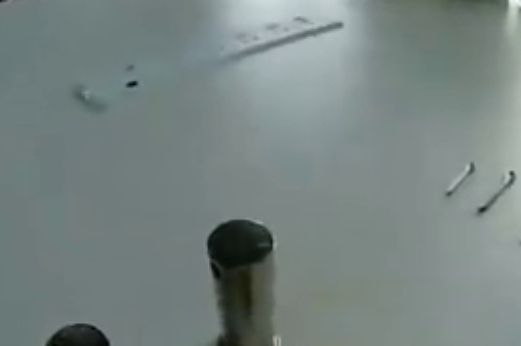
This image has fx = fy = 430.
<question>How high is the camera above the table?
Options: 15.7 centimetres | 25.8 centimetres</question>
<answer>15.7 centimetres</answer>
